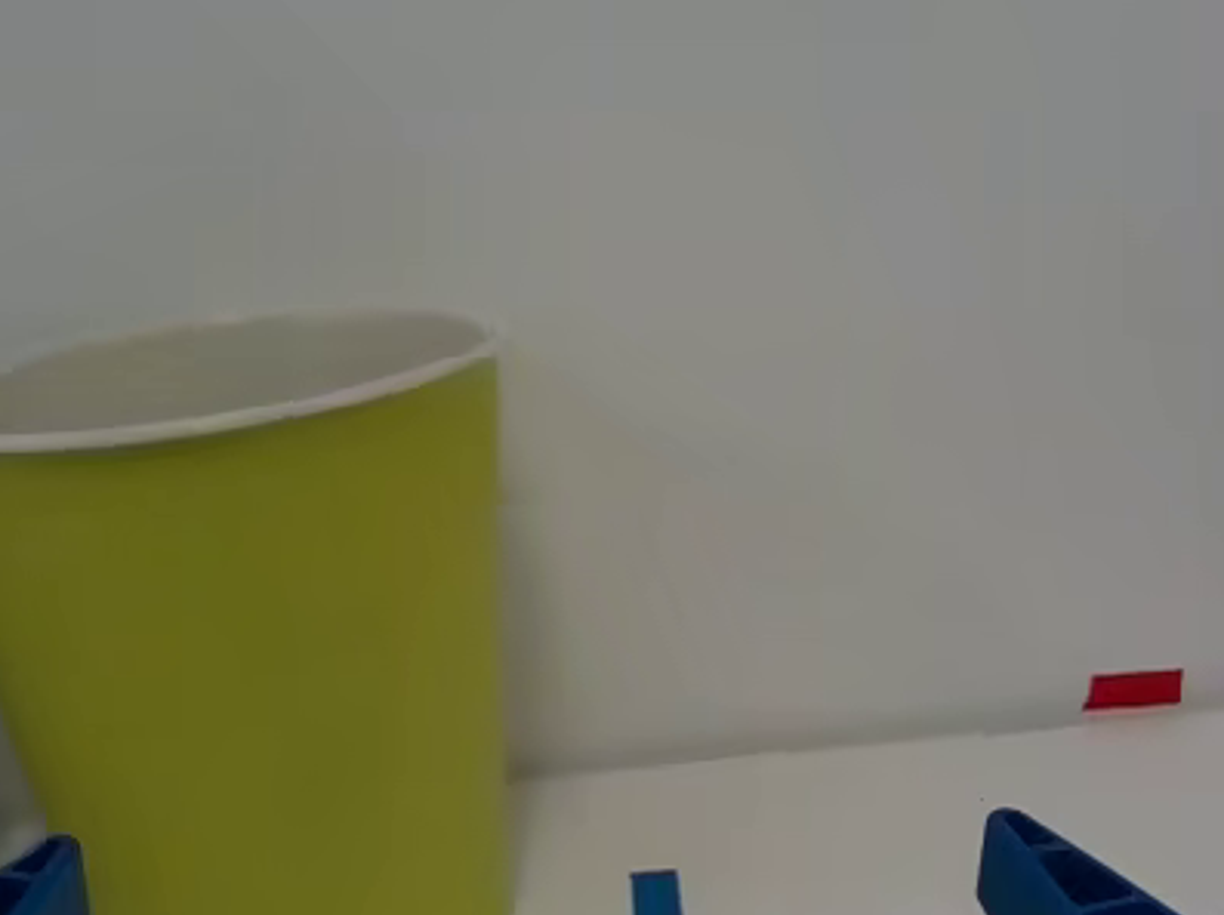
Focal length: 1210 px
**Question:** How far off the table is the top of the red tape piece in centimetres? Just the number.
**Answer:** 1.5

